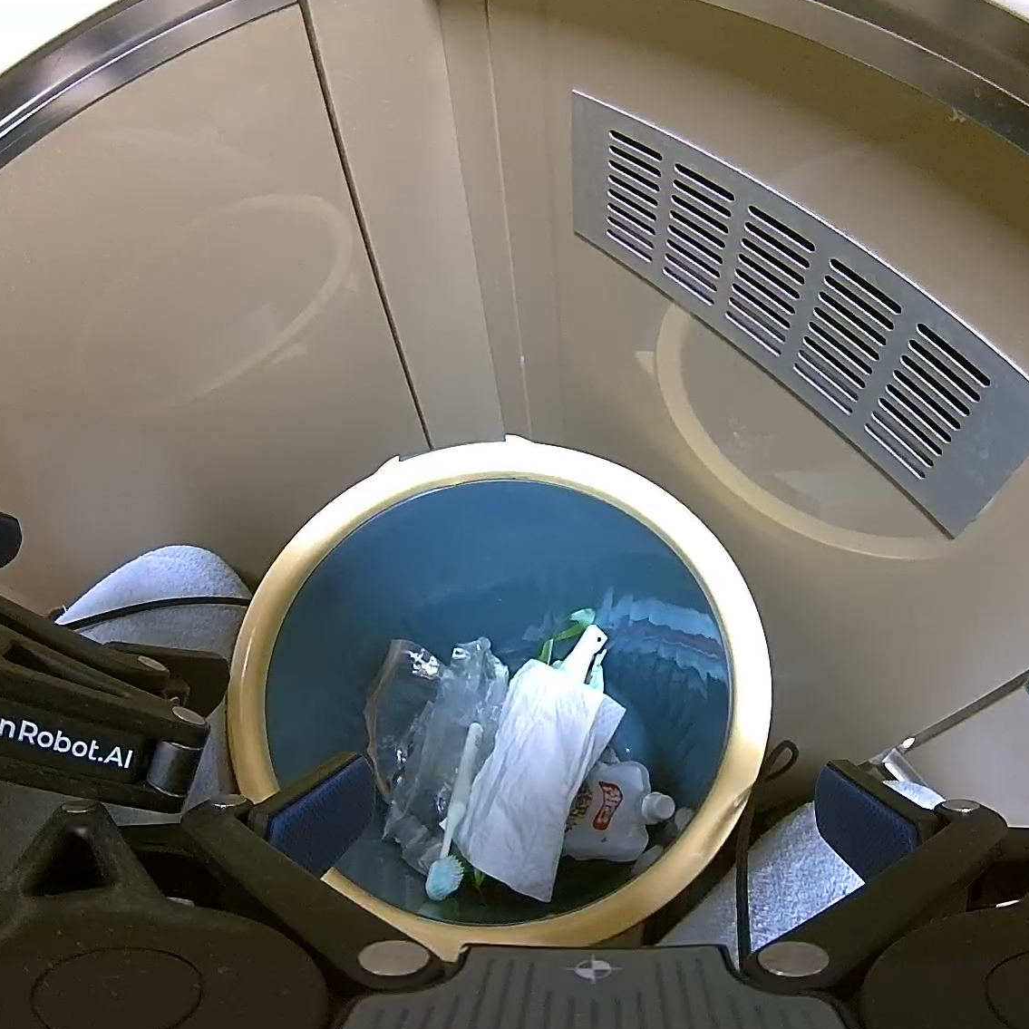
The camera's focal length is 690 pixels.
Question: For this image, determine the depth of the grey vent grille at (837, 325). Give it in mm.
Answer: 226

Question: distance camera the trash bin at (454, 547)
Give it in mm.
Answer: 456

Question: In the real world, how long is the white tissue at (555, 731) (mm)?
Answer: 141

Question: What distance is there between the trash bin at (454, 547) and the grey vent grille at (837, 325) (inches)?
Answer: 11.9

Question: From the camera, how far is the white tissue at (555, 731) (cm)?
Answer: 43.3

